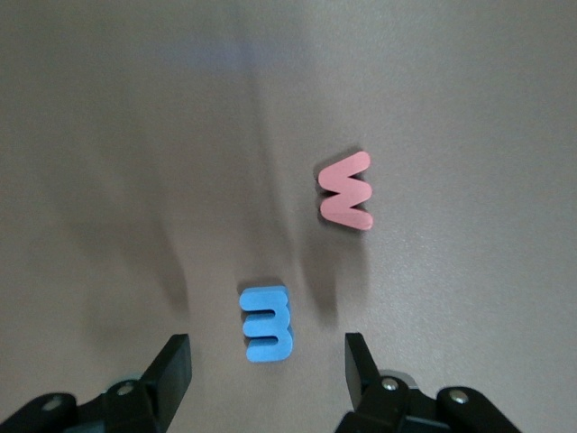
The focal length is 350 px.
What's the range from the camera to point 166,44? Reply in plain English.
Estimated at 16.3 cm.
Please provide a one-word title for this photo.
Letters
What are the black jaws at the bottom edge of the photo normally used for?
They are normally used for gripping and holding objects.
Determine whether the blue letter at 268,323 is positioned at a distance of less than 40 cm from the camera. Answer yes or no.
yes
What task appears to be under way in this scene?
A gripper appears to be positioned to pick up or move one of the small letter-shaped pieces on the surface.
